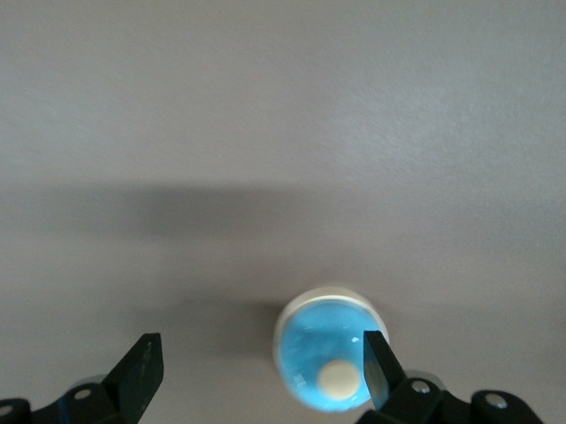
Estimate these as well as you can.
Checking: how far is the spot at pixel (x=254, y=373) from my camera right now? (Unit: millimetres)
Somewhere near 204 millimetres.
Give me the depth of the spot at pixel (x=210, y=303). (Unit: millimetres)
The spot at pixel (x=210, y=303) sits about 200 millimetres away.
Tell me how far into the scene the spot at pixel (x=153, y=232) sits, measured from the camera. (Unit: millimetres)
It's roughly 196 millimetres from the lens.
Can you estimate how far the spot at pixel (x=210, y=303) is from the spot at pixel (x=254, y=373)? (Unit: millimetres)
Around 50 millimetres, point to point.
